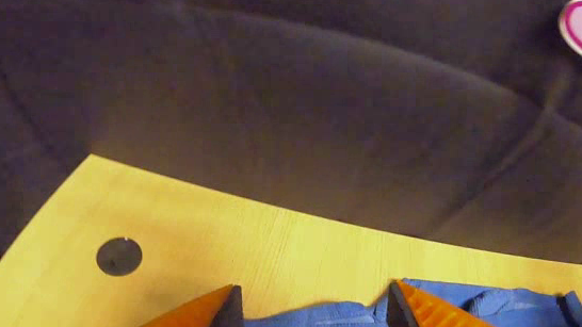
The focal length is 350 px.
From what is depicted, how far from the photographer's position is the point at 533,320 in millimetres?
317

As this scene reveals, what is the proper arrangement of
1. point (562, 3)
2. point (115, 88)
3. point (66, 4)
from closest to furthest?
point (562, 3), point (66, 4), point (115, 88)

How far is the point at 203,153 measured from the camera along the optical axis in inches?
14.50

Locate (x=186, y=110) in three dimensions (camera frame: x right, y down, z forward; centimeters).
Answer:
(-10.5, -6.0, 32.4)

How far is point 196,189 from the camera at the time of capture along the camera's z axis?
1.389 ft

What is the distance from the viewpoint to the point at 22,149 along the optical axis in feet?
1.531

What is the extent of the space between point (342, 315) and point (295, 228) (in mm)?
131

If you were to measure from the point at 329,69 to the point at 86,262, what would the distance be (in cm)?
34.5

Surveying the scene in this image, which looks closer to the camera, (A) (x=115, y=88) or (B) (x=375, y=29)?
(B) (x=375, y=29)

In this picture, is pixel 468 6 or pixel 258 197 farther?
pixel 258 197

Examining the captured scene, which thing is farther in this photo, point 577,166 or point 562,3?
point 577,166

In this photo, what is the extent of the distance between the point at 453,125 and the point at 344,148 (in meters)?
0.105

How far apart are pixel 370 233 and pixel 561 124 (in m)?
0.265

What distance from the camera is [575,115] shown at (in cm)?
22.7

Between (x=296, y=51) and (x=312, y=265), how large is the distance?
25.9 cm

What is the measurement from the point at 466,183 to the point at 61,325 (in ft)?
1.515

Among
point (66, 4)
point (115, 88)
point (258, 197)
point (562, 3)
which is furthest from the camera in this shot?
point (258, 197)

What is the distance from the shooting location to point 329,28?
23.4 cm

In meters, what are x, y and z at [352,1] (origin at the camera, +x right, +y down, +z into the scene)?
(0.042, -0.132, 0.216)

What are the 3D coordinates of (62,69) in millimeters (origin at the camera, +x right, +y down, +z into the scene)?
(-265, -124, 315)

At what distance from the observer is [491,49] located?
0.711ft

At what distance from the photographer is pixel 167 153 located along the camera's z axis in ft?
1.249

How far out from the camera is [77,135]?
39.9 cm
